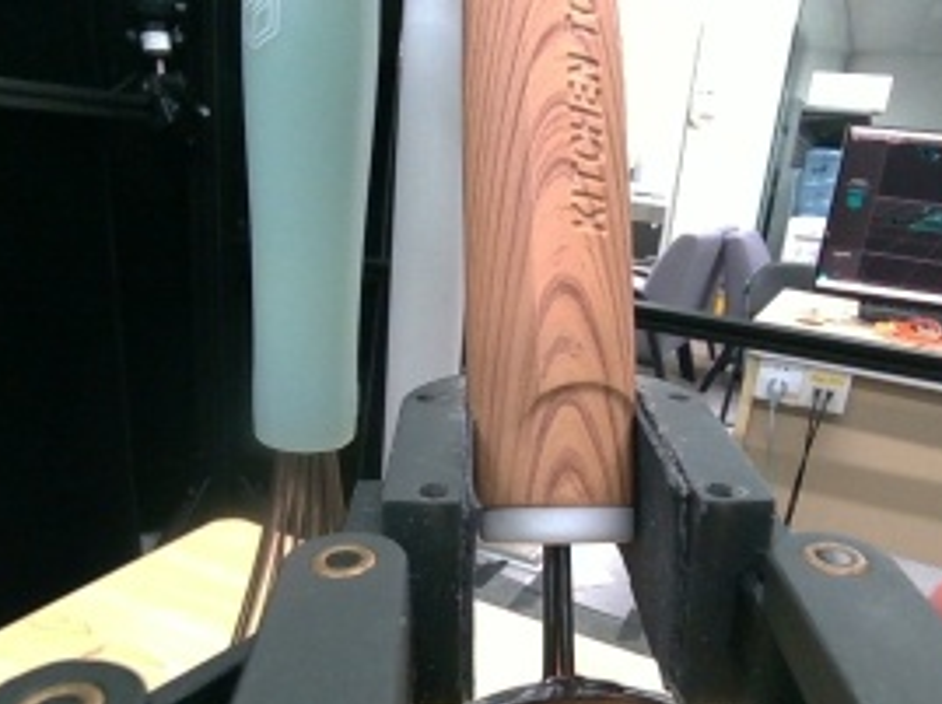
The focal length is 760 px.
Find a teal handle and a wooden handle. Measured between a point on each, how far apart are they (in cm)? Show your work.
Teal handle: pixel (306, 211), depth ≈ 14.2 cm
Wooden handle: pixel (548, 264), depth ≈ 9.9 cm
Offset in the image plane ≈ 4.6 cm
Depth offset = 14.2 − 9.9 = 4.3 cm
Distance = √(offset in the image plane² + depth offset²) = √(4.6² + 4.3²) = 6.3 cm
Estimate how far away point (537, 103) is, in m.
0.105
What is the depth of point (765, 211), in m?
4.595
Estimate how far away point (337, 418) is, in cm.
16.1
